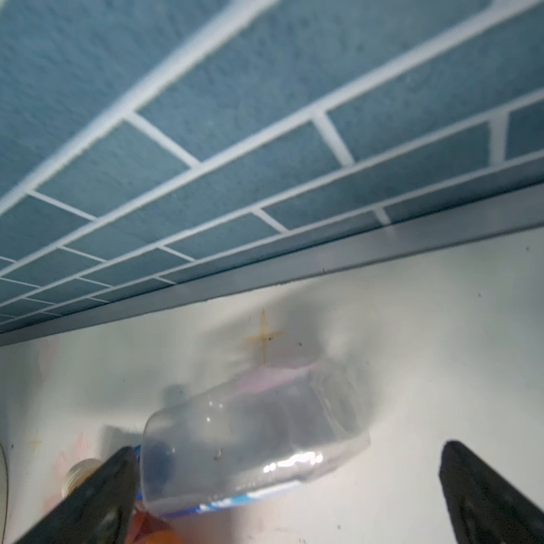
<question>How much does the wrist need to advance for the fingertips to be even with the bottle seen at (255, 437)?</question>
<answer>3.4cm</answer>
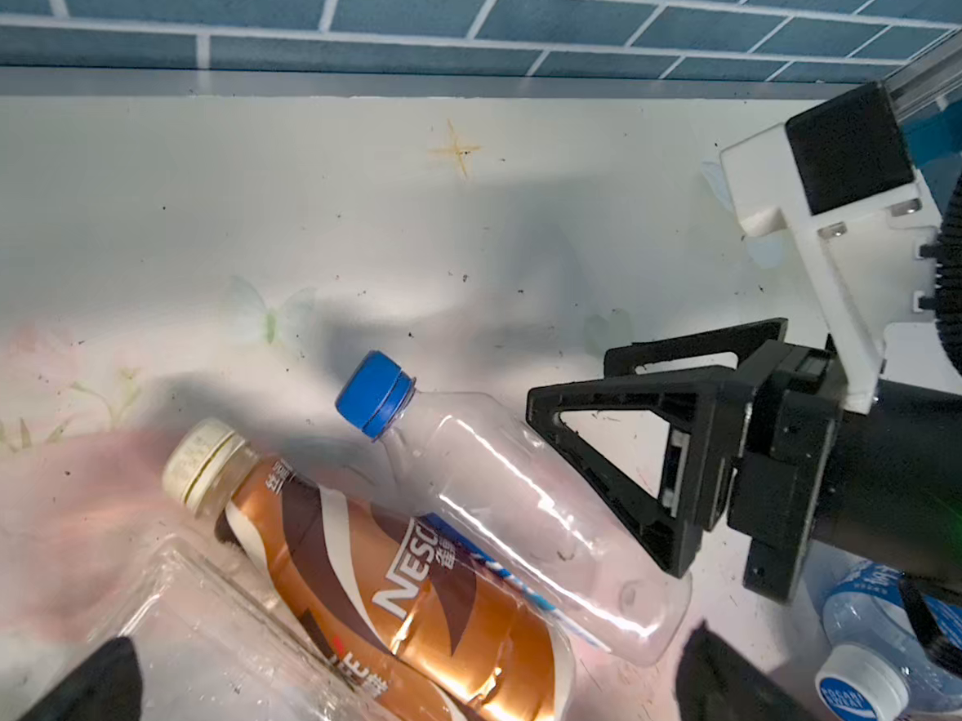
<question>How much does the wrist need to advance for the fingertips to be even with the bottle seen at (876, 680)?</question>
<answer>10.4cm</answer>
